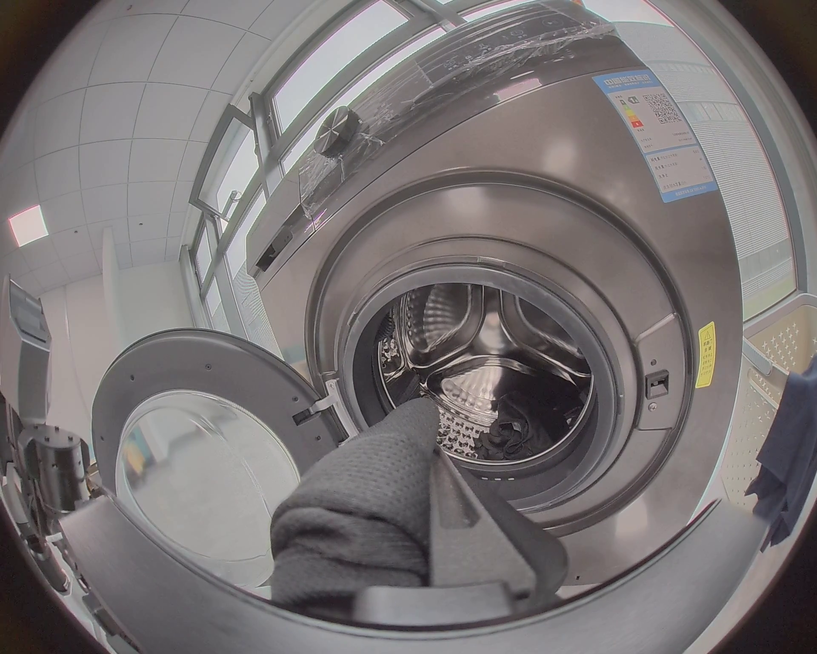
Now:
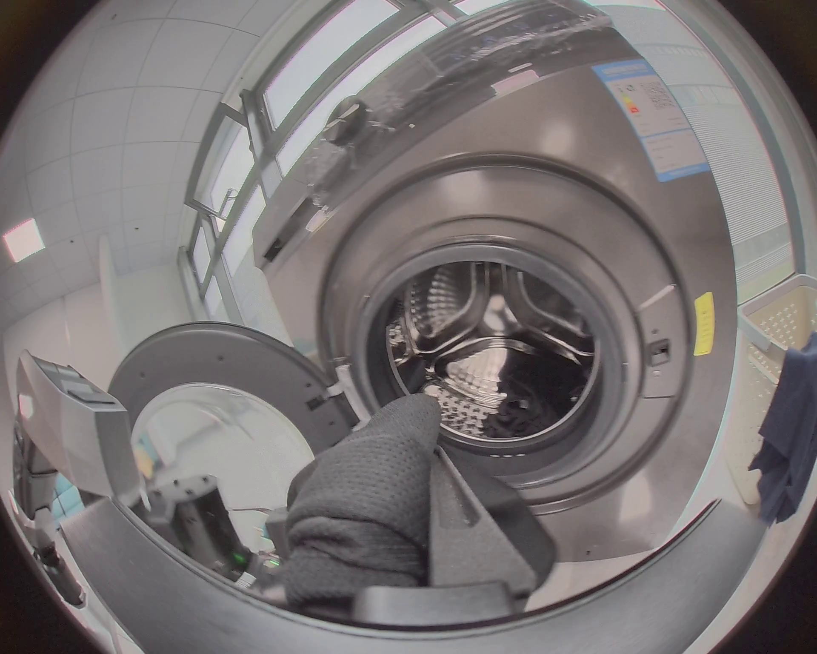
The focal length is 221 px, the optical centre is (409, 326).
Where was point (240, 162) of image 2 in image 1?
[245, 165]
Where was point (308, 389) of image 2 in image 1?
[295, 403]
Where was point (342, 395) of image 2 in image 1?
[331, 409]
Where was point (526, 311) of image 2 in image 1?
[522, 330]
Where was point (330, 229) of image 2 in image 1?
[320, 241]
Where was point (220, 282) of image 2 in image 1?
[220, 284]
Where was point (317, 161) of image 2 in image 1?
[309, 172]
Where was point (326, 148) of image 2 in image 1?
[317, 159]
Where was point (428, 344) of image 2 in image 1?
[422, 359]
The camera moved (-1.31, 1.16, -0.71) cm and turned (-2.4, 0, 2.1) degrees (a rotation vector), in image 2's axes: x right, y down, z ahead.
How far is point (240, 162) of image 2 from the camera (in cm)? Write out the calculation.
Same point in image 1: (245, 165)
Lens distortion: too large to triangulate
Depth by eye ≈ 130.0 cm
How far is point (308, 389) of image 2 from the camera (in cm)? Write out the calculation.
Same point in image 1: (295, 403)
Lens distortion: too large to triangulate
Depth by eye ≈ 28.5 cm
